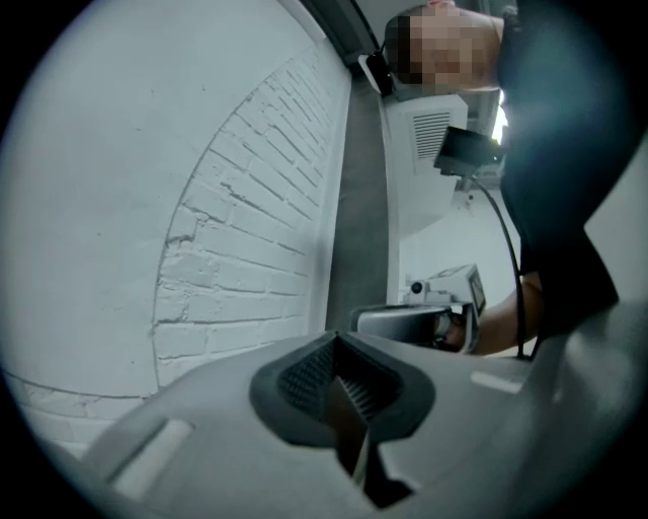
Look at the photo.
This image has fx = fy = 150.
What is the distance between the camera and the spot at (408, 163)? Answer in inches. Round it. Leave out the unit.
68

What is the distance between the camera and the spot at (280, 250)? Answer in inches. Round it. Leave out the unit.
15

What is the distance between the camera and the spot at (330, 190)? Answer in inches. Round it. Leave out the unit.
23

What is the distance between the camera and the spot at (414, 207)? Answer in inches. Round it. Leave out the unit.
103

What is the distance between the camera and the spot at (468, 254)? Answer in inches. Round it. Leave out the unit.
92

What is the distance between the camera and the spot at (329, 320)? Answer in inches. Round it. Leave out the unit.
20

